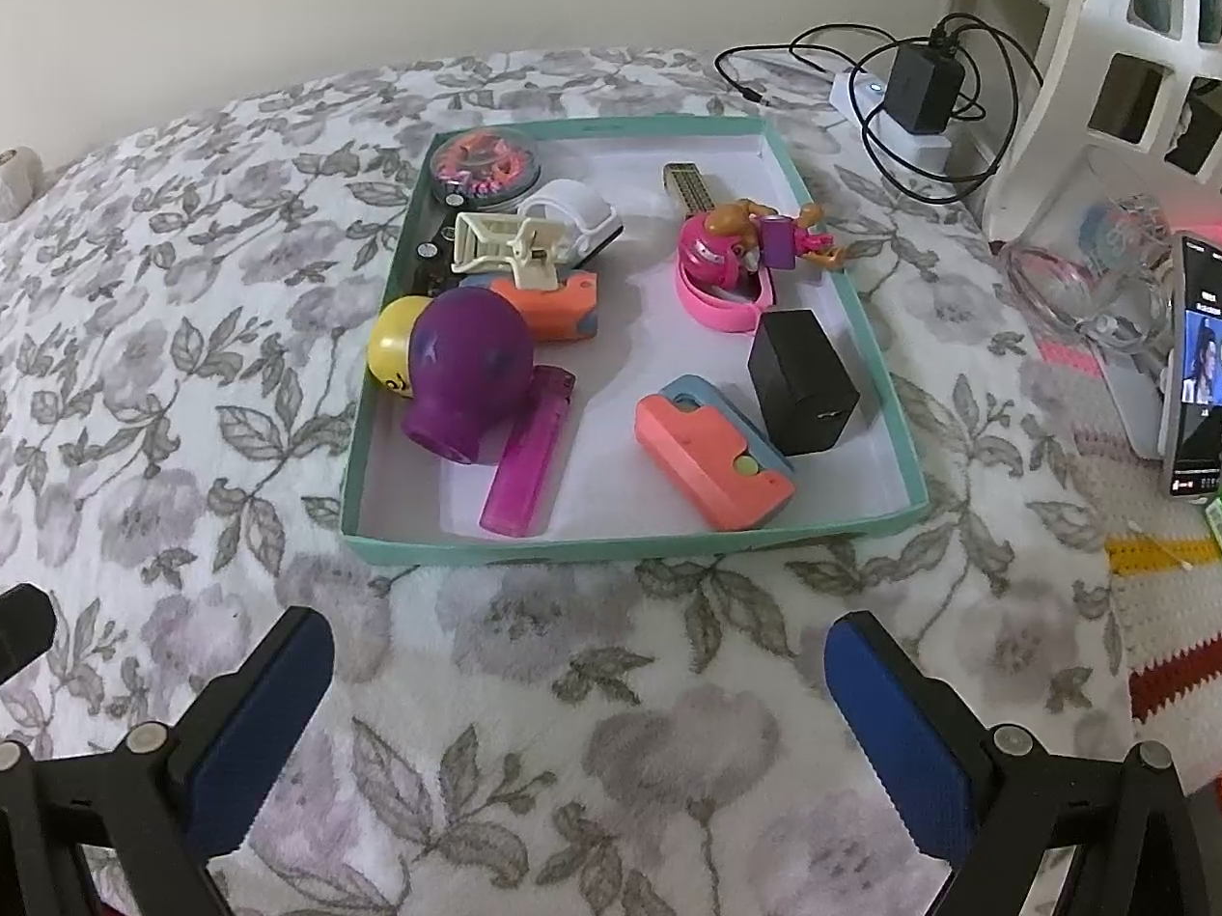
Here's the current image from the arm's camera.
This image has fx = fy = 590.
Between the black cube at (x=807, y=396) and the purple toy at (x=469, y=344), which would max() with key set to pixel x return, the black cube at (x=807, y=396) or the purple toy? the black cube
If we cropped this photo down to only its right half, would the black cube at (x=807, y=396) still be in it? yes
